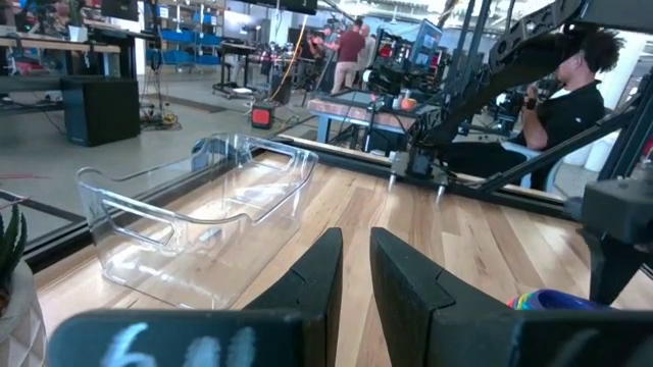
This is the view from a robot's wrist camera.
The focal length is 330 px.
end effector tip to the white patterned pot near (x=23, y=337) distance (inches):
5.8
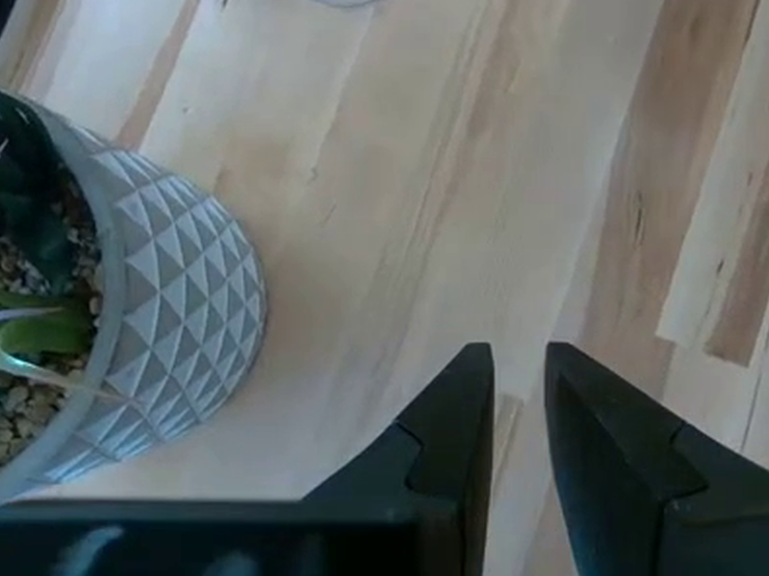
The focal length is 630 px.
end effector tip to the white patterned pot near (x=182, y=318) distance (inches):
5.7
